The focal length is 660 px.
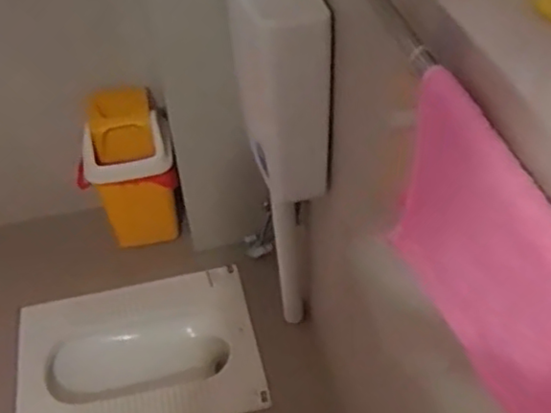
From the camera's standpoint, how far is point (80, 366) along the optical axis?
1575mm

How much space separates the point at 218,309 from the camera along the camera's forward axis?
5.535 feet

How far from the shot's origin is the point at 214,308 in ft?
5.54

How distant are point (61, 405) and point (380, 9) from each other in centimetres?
116.8

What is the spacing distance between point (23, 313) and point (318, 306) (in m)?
0.75

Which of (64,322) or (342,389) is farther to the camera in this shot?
(64,322)

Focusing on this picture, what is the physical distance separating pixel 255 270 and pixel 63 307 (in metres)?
0.51

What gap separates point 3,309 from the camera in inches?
65.07

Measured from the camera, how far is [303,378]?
147.9 cm

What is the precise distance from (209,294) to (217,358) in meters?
0.17

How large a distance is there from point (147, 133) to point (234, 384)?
2.074 feet

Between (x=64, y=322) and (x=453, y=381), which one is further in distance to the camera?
(x=64, y=322)

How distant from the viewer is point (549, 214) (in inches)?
17.92

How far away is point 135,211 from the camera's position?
1.70 meters

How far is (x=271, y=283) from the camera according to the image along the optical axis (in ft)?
5.55

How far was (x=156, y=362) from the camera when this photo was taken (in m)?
1.61

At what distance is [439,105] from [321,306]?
40.85 inches

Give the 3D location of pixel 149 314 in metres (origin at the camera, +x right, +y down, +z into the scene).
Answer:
(-0.328, 0.284, 1.687)

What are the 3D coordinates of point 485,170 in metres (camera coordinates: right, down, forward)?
(0.156, -0.026, 0.505)

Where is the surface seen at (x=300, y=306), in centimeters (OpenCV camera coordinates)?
(5.9, 24.6, 159.7)

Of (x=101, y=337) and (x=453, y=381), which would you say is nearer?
(x=453, y=381)
